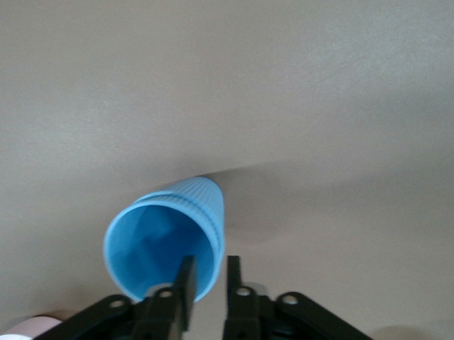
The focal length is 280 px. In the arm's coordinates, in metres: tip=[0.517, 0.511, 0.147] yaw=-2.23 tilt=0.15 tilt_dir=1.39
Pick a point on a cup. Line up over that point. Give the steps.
Cup: pixel (167, 237)
Spot straight below the gripper: (218, 247)
Gap right in the image ≈ -0.062 m
Gap up in the image ≈ -0.026 m (measured in the arm's xy plane; from this camera angle, the point appears above the landing spot)
Image right, in the arm's axes = (cos(yaw), sin(yaw)) = (cos(-2.23), sin(-2.23)) = (-0.612, -0.790)
Image up, in the arm's axes = (-sin(yaw), cos(yaw)) = (0.790, -0.612)
Move = gap right · image right + gap up · image up = -0.062 · (-0.612, -0.790) + (-0.026) · (0.790, -0.612) = (0.017, 0.065) m
Goal = tip + move = (0.517, 0.511) + (0.017, 0.065) = (0.534, 0.576) m
Distance to move = √(0.017² + 0.065²) = 0.067 m
Lined up already (within 0.02 m)? 0.067 ≥ 0.02, so no
